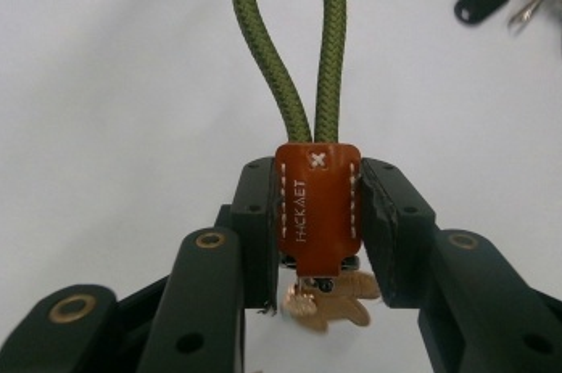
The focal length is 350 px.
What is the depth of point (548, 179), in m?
0.21
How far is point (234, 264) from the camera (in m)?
0.07
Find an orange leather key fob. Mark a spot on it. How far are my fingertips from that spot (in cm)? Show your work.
Where the fingertips would meet: pixel (327, 199), depth ≈ 11.2 cm
Orange leather key fob: pixel (316, 166), depth ≈ 9.6 cm
Forward = object depth - fingertip depth = 9.6 - 11.2 = -1.6 cm
Right of the fingertips ≈ -0.4 cm
Down from the fingertips ≈ -0.9 cm
Total distance = sqrt(forward^2 + right^2 + down^2) = sqrt((-1.6)^2 + (-0.4)^2 + (-0.9)^2) = 1.9 cm
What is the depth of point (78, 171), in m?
0.18
